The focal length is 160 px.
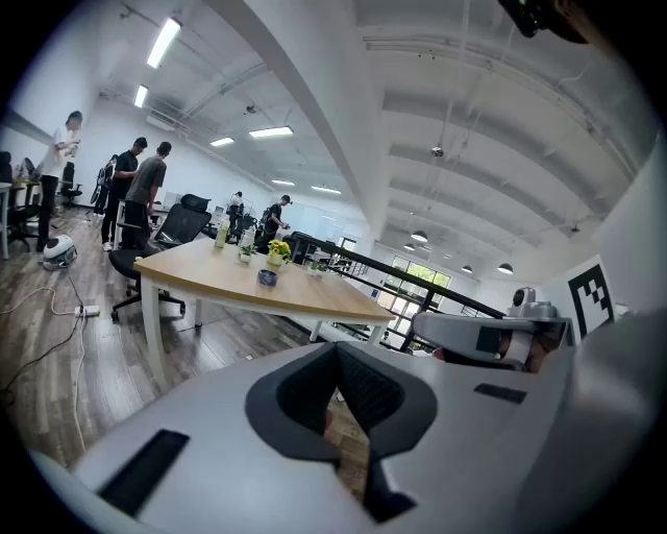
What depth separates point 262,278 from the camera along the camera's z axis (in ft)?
2.085

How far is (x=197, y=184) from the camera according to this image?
3.577 metres

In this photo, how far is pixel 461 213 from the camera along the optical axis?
3.976 metres

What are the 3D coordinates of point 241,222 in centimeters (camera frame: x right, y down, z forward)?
(-271.5, -130.1, 408.6)

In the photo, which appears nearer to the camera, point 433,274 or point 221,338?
point 221,338

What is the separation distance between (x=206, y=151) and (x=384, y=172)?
5427 millimetres

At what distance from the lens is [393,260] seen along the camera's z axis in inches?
236.51

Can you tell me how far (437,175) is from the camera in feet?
10.411

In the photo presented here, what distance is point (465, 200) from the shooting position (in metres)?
3.499

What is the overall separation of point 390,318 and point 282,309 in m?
0.597

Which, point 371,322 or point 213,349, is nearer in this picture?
point 371,322

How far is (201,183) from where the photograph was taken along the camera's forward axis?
3.683 meters

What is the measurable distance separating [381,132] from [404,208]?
10.263 ft

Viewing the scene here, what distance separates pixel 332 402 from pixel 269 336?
0.818 meters

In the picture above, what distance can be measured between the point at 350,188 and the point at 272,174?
4.565 m

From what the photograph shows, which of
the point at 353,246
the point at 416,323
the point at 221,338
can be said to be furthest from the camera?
the point at 353,246

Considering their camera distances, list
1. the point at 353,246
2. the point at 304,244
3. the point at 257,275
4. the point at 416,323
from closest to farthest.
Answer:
1. the point at 416,323
2. the point at 257,275
3. the point at 304,244
4. the point at 353,246

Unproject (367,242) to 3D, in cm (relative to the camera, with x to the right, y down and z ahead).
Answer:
(115.4, -89.0, 549.1)

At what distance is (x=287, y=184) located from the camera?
579.0 centimetres

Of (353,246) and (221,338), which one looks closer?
(221,338)

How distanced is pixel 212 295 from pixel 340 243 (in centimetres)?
532.8

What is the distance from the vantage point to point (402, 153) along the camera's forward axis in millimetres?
3014

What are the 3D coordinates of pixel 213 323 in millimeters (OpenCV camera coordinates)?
(-1109, 515, 1181)
